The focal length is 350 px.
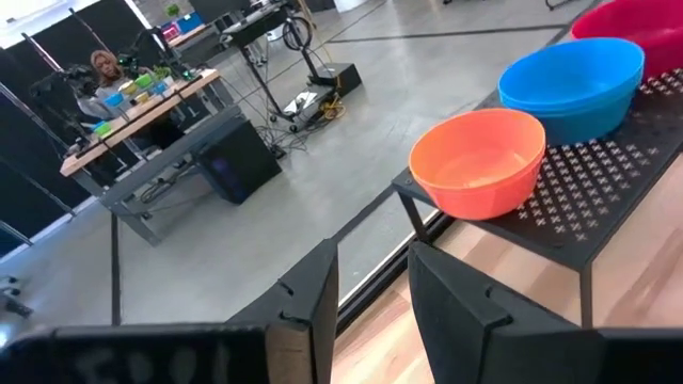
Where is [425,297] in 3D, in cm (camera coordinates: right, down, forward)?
(2.1, 2.6, 8.9)

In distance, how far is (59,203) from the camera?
147.53 inches

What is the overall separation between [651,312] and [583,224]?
144 mm

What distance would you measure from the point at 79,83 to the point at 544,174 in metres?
3.382

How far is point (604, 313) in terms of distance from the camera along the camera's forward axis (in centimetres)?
33.9

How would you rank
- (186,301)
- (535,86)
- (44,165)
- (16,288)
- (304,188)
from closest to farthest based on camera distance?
(535,86)
(186,301)
(304,188)
(16,288)
(44,165)

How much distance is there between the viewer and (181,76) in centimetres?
272.5

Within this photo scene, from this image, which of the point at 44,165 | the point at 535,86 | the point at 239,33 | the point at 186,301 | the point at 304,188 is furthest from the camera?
the point at 44,165

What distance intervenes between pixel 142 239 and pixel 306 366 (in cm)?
331.4

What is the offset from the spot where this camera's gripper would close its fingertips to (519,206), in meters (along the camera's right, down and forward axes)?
(0.146, -0.009, 0.198)

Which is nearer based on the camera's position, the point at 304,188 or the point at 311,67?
the point at 304,188

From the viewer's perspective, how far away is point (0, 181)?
3.448m

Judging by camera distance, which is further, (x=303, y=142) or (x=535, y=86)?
(x=303, y=142)

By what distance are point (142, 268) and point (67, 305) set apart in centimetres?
66.0

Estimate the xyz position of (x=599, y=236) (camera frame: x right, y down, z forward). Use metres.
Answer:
(0.192, 0.031, 0.258)

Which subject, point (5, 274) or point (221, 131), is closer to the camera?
point (221, 131)

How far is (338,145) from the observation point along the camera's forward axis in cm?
266.3

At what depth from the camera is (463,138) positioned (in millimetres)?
365

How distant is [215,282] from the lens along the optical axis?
6.717 feet

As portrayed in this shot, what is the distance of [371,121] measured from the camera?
9.020 ft

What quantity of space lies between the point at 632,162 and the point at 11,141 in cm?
473.1

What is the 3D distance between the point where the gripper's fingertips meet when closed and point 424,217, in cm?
42.1

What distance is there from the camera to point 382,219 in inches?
72.70

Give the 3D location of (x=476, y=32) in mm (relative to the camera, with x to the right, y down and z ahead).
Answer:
(1225, -1512, 3187)

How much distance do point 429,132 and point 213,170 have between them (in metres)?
2.291

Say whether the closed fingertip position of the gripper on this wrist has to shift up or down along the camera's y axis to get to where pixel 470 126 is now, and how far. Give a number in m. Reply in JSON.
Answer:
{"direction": "up", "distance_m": 0.091}

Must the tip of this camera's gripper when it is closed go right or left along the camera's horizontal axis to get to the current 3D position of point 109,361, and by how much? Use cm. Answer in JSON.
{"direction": "left", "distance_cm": 3.5}
